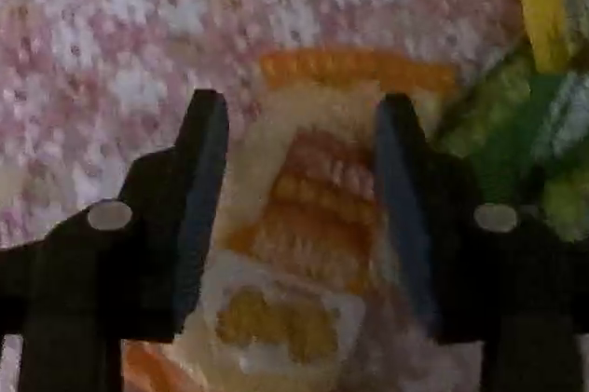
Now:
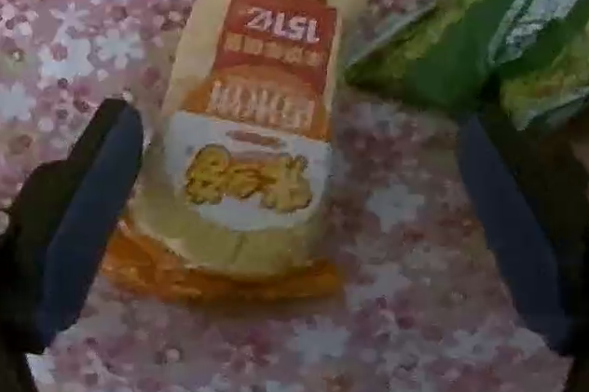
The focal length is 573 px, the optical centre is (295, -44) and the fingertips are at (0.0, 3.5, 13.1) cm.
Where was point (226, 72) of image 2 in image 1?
[275, 217]
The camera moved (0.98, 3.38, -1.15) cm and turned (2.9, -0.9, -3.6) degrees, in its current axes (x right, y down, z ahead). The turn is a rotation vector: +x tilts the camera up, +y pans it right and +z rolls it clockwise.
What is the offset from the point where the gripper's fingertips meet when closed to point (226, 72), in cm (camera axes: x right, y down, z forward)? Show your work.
In image 1: (275, 217)
Lens distortion: too large to triangulate
Estimated depth ≈ 12.5 cm
Right of the camera = (x − centre x) × depth / focal length = (226 − 295) × 12.5 / 573 = -1.5 cm
Down from the camera = (y − centre y) × depth / focal length = (72 − (-44)) × 12.5 / 573 = 2.5 cm
Offset = (right, down, depth) − fingertips = (-1.5, 2.5, 12.5) − (0.0, 3.5, 13.1) = (-1.5, -1.0, -0.6) cm
Between the fingers? maybe
